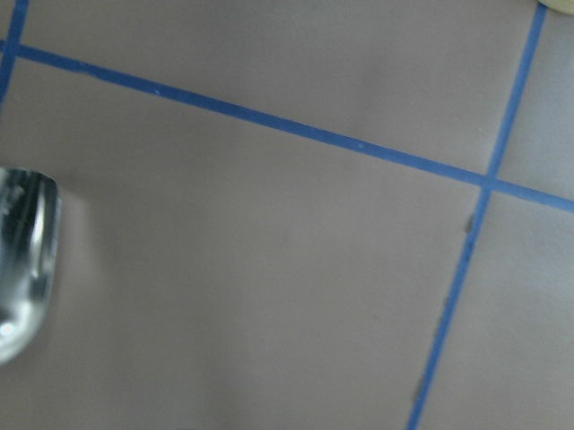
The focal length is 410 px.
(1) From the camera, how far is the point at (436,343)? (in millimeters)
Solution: approximately 367 mm
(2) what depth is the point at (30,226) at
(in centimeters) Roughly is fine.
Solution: approximately 31 cm
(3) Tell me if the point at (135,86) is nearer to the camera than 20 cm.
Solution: no
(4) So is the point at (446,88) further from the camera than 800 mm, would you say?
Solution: no
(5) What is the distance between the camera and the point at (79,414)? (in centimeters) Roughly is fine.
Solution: approximately 34 cm
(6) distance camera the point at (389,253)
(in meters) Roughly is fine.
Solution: approximately 0.36 m
